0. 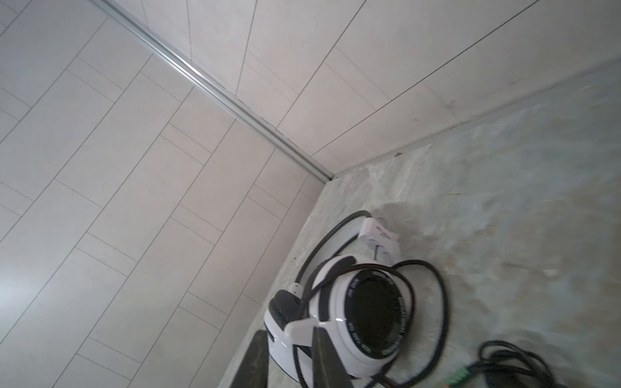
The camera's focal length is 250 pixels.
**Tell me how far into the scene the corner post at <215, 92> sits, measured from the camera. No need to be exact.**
65 cm

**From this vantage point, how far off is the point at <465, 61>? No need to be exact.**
32 cm

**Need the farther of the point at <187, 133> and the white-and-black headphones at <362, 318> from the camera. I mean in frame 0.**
the point at <187, 133>

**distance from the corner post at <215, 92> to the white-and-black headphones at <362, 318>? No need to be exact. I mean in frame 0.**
63 cm

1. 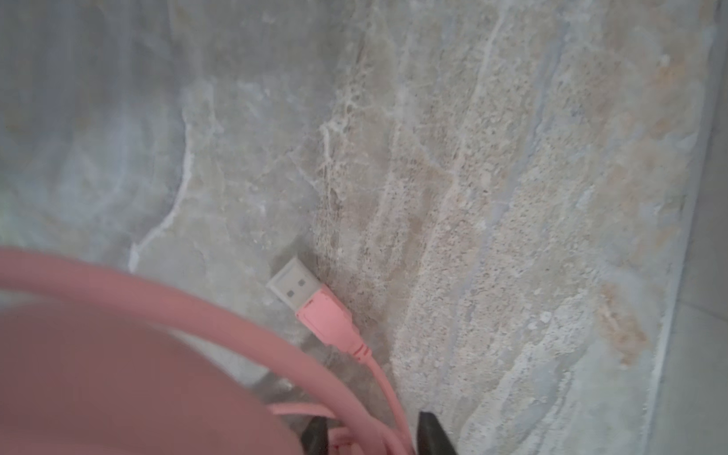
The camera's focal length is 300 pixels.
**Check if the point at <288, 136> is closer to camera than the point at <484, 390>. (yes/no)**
yes

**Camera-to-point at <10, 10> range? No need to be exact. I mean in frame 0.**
52 cm

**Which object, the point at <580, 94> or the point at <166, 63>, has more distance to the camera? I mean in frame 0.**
the point at <166, 63>

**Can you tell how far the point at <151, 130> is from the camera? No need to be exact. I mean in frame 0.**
60 cm

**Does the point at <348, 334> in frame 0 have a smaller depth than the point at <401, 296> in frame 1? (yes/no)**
no

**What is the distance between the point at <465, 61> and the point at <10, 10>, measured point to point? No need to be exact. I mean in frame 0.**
92 cm

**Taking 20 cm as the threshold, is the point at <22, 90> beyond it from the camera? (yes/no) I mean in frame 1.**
no

